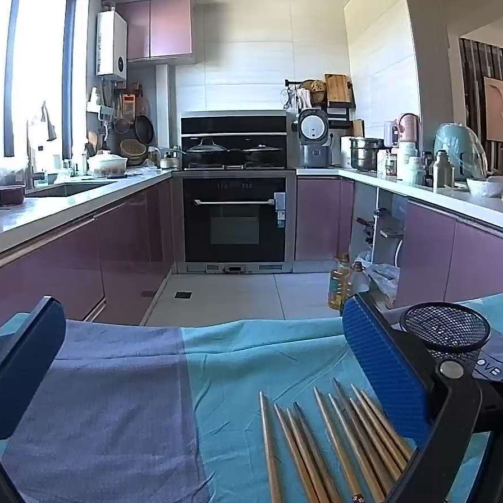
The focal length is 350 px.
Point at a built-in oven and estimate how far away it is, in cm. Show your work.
Position in the image: (234, 221)
Edge pixels: (234, 170), (234, 272)
Size in pixels = 272 - 170 = 102 px
True size ≈ 75.2 cm
Depth = focal length · true size / size in pixels = 350 · 75.2 / 102 = 258.0 cm
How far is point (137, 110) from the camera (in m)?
2.84
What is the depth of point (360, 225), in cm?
202.4
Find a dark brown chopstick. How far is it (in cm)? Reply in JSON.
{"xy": [266, 431], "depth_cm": 24.3}
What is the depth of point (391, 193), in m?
1.59
